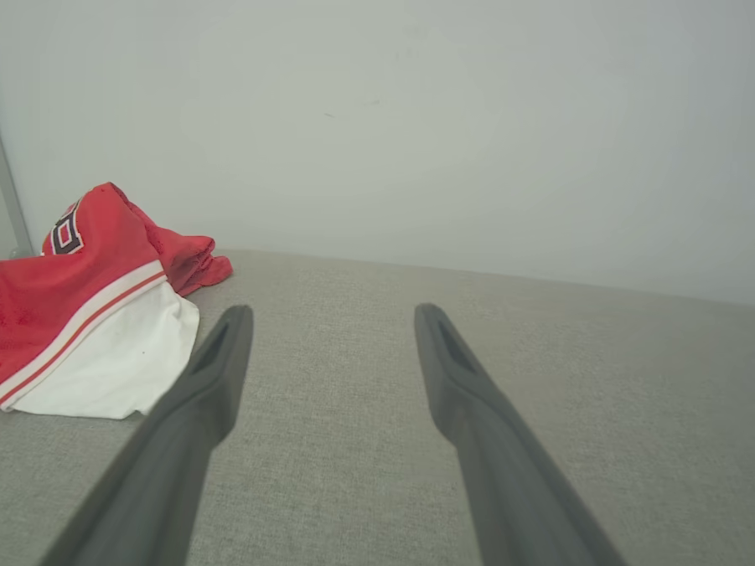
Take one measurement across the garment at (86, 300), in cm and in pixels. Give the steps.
Physical span ≈ 17.8 cm
Edges: (25, 410), (138, 209)
Apparent span = √((138 − 25)² + (410 − 209)²) = 231 px
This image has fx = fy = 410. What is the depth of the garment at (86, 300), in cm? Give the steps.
Distance = focal length × physical span / apparent span = 410 × 17.8 / 231 = 31.6 cm
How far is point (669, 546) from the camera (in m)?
0.21
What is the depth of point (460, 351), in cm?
8.1
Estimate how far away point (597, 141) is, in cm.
61.2
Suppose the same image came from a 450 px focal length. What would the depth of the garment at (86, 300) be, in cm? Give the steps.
Distance = focal length × physical span / apparent span = 450 × 17.8 / 231 = 34.7 cm
